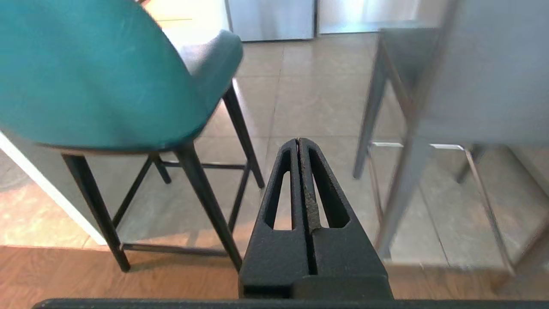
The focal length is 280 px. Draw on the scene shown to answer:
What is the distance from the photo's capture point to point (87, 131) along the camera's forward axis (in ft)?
1.418

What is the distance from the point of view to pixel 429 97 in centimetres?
39.9

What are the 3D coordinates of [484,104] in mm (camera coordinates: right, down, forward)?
(295, -73, 387)

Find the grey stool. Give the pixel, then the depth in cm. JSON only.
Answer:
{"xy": [484, 73], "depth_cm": 35.8}

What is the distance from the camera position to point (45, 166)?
0.707 meters

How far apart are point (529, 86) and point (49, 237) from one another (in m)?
1.361

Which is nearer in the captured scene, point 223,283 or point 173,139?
point 173,139

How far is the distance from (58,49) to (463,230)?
1098mm

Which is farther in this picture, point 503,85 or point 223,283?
point 223,283

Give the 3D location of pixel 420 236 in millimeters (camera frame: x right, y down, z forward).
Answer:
(469, 263, 890)

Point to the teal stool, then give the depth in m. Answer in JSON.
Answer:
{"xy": [85, 73], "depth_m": 0.338}

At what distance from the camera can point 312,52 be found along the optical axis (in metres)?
1.918

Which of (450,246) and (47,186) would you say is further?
(450,246)

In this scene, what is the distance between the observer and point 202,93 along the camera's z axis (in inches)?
19.24

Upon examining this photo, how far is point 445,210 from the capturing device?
948mm

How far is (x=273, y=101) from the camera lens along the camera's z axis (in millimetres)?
1518

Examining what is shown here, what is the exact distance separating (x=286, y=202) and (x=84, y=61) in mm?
830

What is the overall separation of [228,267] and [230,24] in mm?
1774

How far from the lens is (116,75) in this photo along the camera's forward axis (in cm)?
34.6
